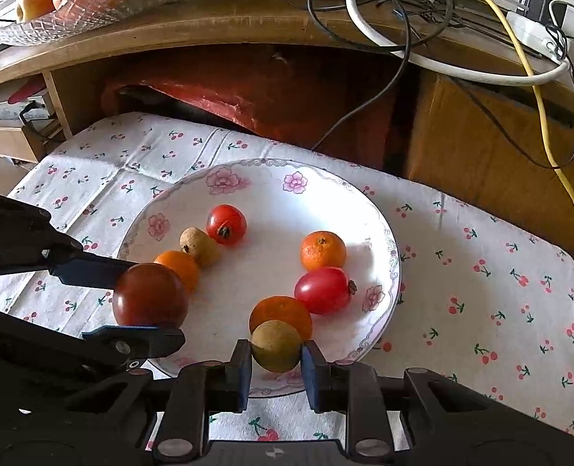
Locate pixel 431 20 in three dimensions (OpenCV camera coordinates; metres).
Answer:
(0.120, -0.182, 0.223)

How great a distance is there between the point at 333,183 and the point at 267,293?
0.322 ft

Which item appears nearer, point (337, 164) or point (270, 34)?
point (270, 34)

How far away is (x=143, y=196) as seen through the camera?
0.285 meters

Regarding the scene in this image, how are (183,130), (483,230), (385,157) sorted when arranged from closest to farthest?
(483,230)
(183,130)
(385,157)

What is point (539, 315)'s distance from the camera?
200 millimetres

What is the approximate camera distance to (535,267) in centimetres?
22.5

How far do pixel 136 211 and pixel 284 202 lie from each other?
0.129 metres

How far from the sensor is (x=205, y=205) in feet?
0.852

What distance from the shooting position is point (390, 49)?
0.182 metres

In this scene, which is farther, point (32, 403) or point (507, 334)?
point (507, 334)

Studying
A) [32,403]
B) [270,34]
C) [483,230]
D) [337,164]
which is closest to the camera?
[32,403]

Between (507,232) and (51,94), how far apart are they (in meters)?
0.510

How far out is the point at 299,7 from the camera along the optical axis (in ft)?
0.752

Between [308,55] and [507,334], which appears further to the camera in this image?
[308,55]

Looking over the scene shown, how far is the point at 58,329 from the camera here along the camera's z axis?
198mm

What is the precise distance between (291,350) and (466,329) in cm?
14.1

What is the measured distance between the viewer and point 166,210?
242 mm

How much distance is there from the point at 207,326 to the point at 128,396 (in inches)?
5.34

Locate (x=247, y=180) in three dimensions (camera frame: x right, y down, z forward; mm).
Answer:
(-32, -42, 268)

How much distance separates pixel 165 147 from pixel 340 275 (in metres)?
0.241

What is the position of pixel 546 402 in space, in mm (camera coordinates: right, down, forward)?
(180, 109, 157)

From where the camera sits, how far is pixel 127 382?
0.246 feet
